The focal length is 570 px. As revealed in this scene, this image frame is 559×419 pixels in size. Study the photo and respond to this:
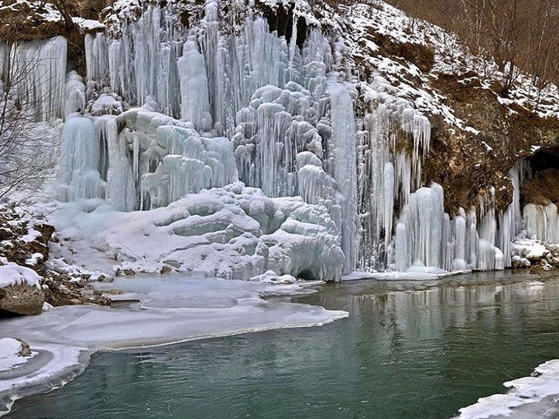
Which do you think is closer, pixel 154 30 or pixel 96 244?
pixel 96 244

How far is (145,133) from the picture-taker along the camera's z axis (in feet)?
44.1

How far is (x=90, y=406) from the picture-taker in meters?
4.39

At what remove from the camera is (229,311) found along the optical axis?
818 cm

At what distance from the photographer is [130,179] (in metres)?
13.5

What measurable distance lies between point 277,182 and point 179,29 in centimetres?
508

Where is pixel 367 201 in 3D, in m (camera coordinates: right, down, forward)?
(2.30, -0.21, 14.90)

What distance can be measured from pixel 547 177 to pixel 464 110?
455 cm

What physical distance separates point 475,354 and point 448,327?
58.0 inches

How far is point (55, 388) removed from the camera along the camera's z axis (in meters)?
4.71

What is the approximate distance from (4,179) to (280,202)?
6018mm

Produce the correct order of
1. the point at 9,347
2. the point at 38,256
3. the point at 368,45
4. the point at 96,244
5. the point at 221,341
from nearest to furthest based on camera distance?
1. the point at 9,347
2. the point at 221,341
3. the point at 38,256
4. the point at 96,244
5. the point at 368,45

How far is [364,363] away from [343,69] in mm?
12068

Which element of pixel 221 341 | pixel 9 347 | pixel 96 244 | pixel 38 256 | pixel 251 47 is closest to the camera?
pixel 9 347

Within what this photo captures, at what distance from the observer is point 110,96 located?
48.7 feet

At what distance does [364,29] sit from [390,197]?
6741mm

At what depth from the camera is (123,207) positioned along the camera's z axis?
43.8 feet

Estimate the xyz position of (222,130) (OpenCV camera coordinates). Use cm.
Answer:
(-146, -201, 1443)

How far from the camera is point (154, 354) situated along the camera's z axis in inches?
232

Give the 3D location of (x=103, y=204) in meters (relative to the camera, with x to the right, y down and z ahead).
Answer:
(-4.08, -0.12, 13.15)

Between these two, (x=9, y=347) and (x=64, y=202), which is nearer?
(x=9, y=347)

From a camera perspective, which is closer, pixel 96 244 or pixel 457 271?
pixel 96 244

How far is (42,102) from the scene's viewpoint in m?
15.2
